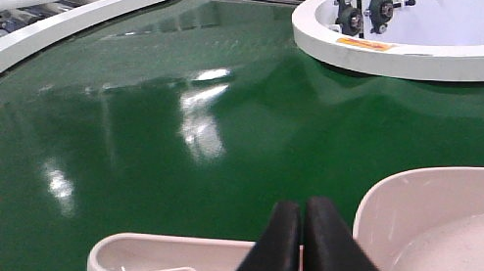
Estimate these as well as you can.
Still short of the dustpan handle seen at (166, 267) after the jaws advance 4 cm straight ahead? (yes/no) Yes.
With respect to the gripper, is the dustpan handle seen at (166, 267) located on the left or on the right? Left.
